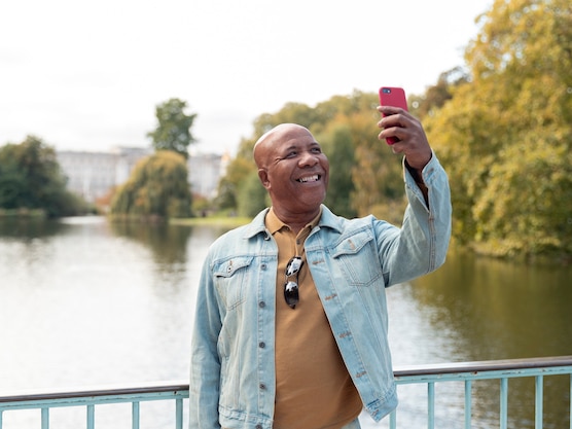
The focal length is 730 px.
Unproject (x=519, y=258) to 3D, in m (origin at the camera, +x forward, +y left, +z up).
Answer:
(22.65, -7.22, -1.37)

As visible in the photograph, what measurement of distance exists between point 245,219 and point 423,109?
21.0m

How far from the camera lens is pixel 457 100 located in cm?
2323

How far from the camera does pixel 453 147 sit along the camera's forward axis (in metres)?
23.2

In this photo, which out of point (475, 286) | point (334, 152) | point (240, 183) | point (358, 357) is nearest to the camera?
point (358, 357)

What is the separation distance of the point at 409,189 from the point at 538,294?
1525 cm

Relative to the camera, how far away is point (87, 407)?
2.20 meters

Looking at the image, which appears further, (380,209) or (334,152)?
(334,152)

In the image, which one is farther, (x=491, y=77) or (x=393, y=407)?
(x=491, y=77)

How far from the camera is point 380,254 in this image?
211cm

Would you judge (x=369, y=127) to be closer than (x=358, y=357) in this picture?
No

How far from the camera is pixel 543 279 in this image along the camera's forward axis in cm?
1847

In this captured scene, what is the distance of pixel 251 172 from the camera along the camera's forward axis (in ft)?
173

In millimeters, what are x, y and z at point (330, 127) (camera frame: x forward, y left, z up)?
(38300, -2356, 4608)

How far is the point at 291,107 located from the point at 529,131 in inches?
1196

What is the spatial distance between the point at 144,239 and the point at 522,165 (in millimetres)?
20644

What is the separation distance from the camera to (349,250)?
6.78 ft

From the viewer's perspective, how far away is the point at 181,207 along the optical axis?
5159cm

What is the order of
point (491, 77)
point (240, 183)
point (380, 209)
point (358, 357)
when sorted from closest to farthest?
point (358, 357) < point (491, 77) < point (380, 209) < point (240, 183)

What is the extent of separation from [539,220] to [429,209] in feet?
65.3

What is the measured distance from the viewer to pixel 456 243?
79.0 feet

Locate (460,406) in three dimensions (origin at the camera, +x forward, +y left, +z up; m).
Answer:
(8.92, -2.13, -2.35)

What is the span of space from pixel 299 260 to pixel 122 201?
2002 inches
